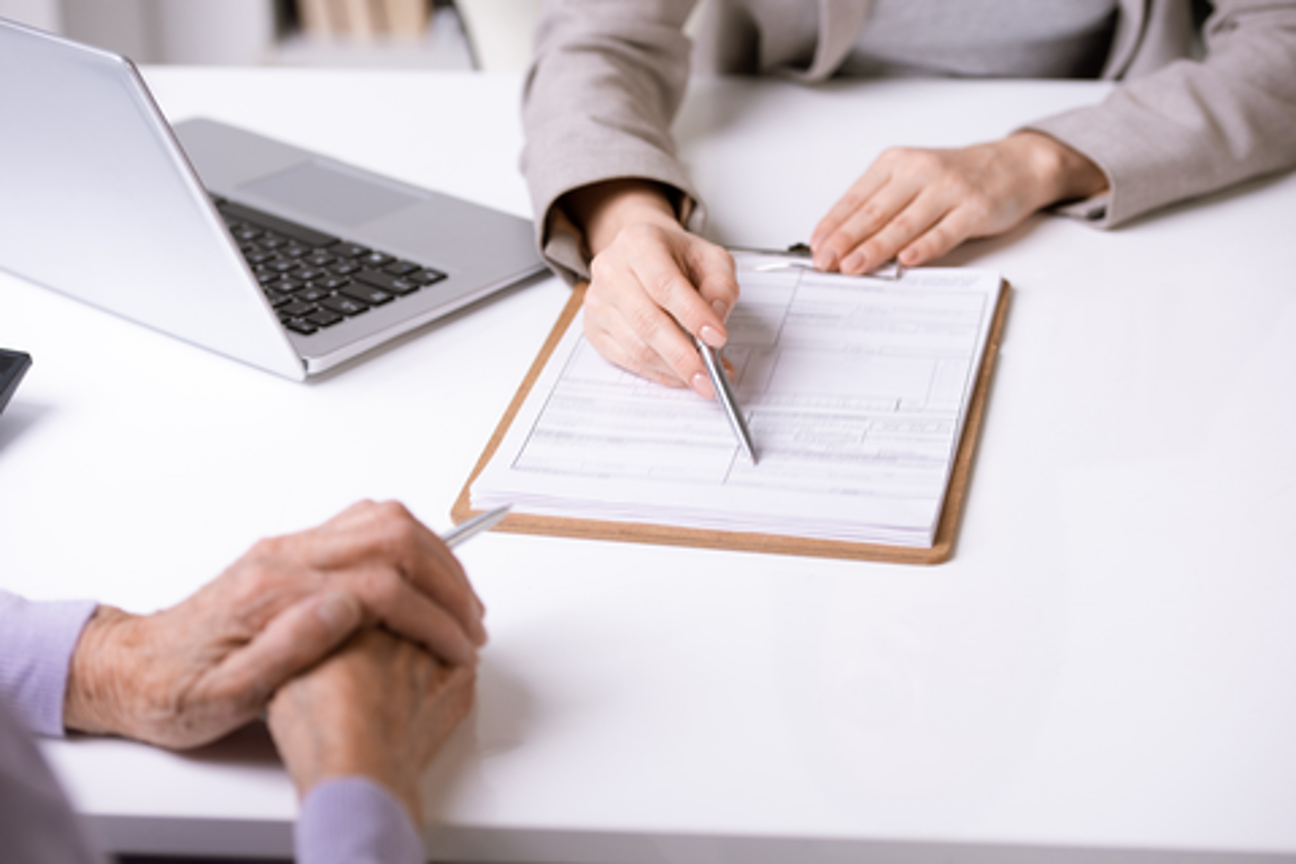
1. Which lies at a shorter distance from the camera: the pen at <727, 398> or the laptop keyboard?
Of the pen at <727, 398> and the laptop keyboard, the camera is closer to the pen.
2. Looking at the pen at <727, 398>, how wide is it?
A grasp on the pen at <727, 398> requires a jaw opening of about 0.8 cm.
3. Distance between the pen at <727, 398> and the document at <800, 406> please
The document at <800, 406> lies at a distance from the pen at <727, 398> of about 4.2 cm.
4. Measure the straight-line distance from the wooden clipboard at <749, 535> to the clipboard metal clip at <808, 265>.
distance from the wooden clipboard at <749, 535> to the clipboard metal clip at <808, 265> is roughly 24.6 cm
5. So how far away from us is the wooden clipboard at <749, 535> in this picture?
The wooden clipboard at <749, 535> lies at roughly 82.5 cm from the camera.
